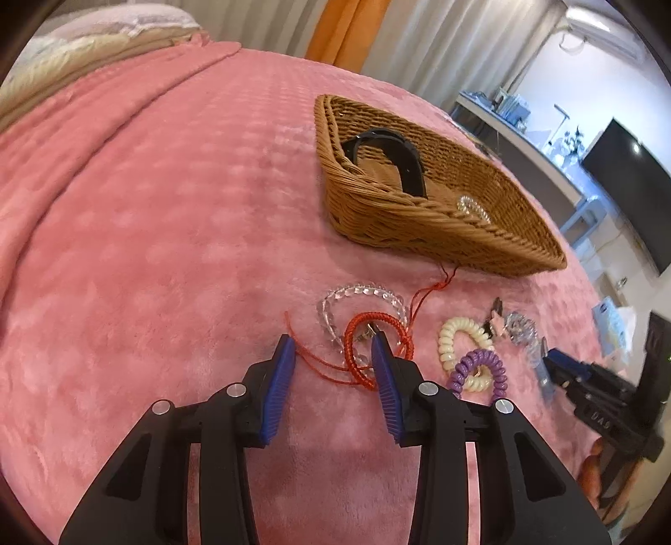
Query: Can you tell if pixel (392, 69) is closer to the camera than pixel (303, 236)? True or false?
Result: false
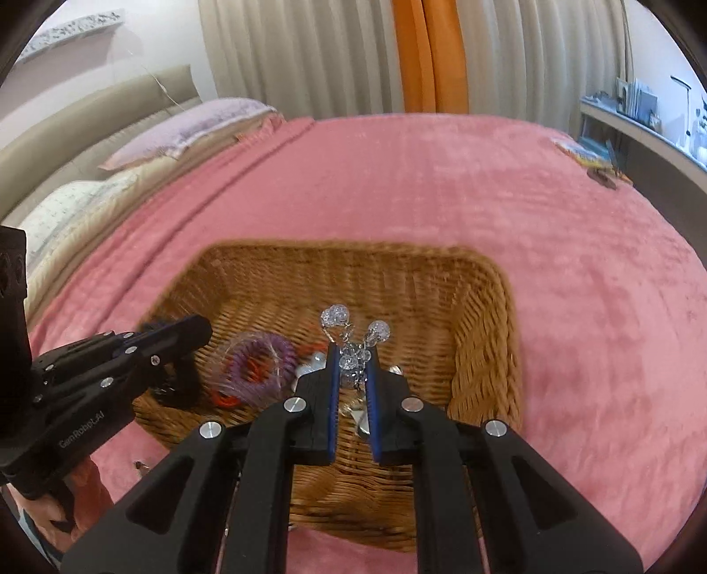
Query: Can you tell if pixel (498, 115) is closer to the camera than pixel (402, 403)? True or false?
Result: false
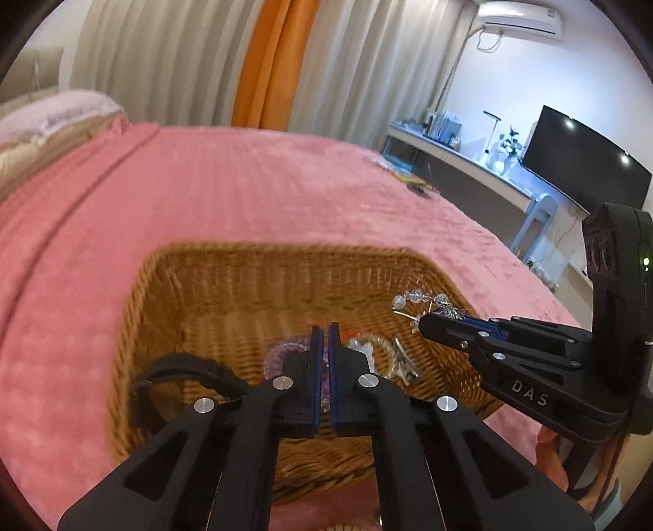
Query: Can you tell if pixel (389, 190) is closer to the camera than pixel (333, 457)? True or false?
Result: false
